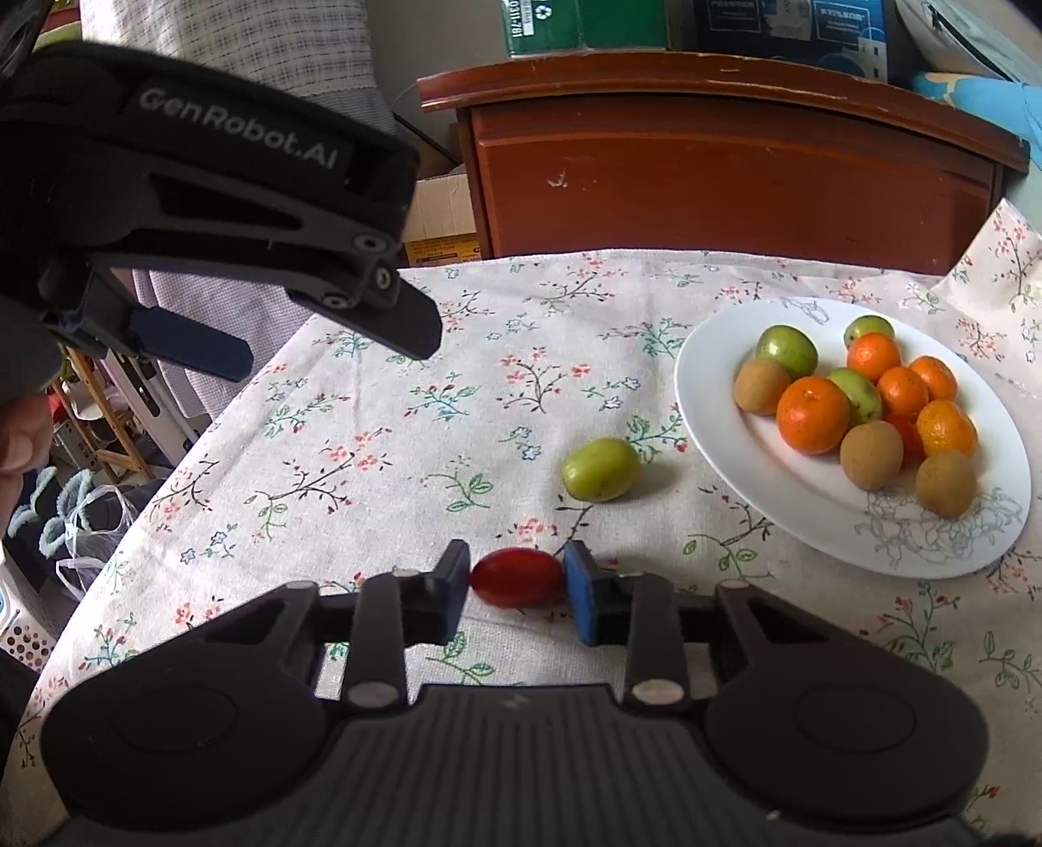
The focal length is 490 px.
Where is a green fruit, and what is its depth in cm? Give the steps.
Position in the image: (602, 468)
Edge pixels: (566, 488), (636, 453)
Size in the image = √((636 − 566)² + (488 − 453)²) = 78 px
Real size ≈ 3.0 cm
Distance = focal length × real size ÷ size in the image = 490 × 3.0 ÷ 78 = 18.8 cm
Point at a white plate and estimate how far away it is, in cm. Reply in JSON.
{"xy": [884, 533], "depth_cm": 14.0}
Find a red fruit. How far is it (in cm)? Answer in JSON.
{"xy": [910, 436], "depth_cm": 16.0}
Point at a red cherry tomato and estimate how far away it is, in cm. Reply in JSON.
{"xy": [512, 577], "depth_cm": 13.7}
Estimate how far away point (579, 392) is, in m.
0.24
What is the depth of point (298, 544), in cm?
19.2
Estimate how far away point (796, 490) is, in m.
0.17
